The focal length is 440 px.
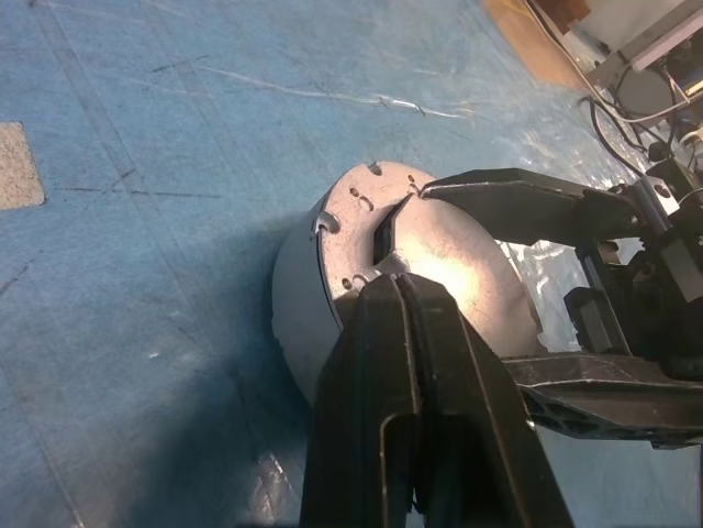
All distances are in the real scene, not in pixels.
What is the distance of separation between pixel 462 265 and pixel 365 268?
0.032 meters

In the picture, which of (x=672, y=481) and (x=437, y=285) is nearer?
(x=437, y=285)

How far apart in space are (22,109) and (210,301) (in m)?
0.068

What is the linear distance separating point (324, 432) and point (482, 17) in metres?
0.557

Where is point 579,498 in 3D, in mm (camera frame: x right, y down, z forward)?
(95, 97, 179)

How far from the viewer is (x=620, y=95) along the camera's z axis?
2.882ft

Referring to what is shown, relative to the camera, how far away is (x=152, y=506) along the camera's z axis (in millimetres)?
87

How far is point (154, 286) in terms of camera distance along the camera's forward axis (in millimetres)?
109

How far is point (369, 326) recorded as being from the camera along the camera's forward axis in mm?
76

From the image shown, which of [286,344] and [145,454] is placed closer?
[145,454]

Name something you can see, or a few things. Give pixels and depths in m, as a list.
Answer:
- housing (428, 259): 0.120 m

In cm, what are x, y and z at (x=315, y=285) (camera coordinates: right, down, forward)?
(-0.9, 0.5, 10.6)

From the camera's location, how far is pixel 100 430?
0.087m

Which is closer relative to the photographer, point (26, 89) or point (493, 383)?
point (493, 383)

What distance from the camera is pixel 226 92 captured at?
0.161 meters

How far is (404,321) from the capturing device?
78mm

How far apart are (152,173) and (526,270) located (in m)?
0.210

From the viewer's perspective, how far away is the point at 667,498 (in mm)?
226
